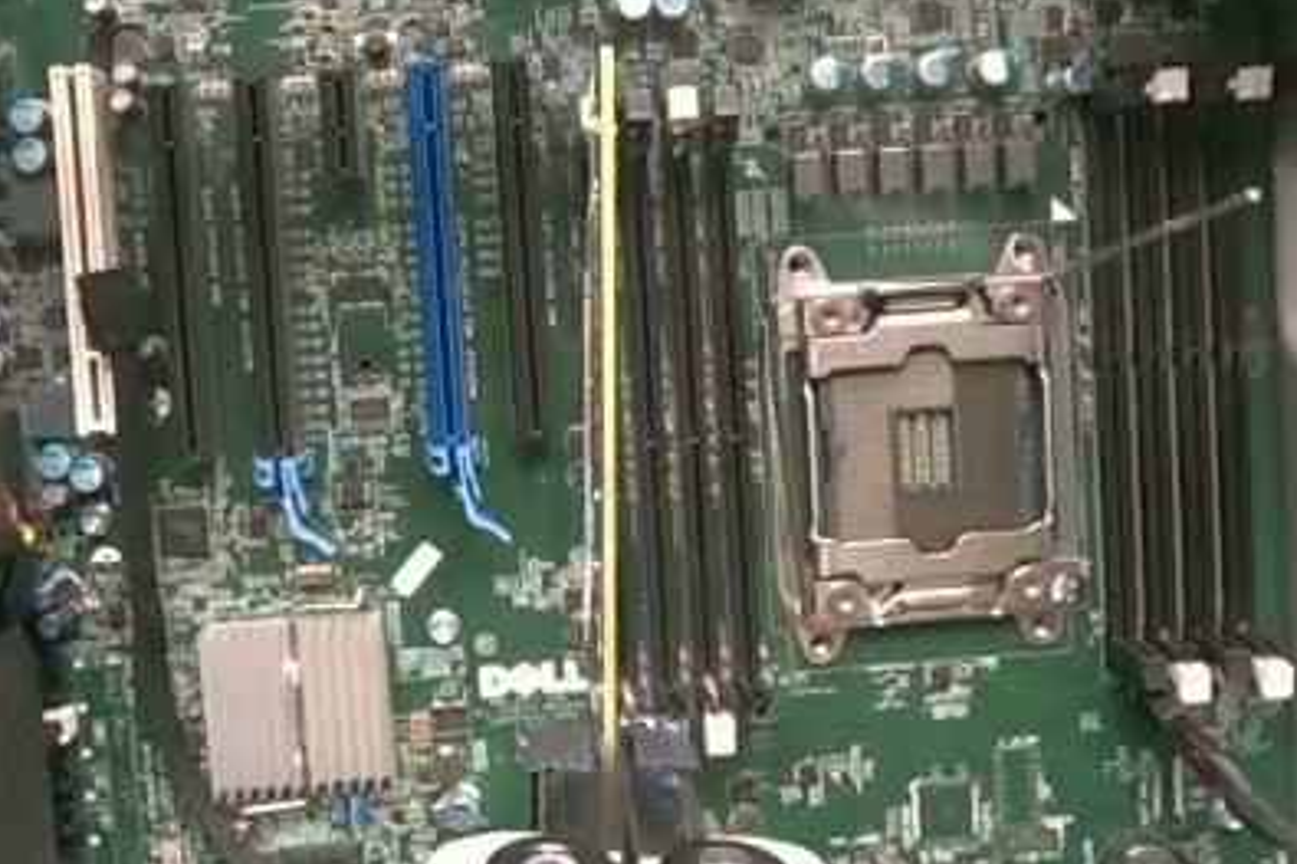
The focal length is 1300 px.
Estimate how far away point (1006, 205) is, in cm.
31.6
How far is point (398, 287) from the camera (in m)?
0.31
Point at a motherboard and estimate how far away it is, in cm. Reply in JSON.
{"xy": [944, 389], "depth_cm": 31.5}
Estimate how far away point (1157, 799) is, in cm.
32.5
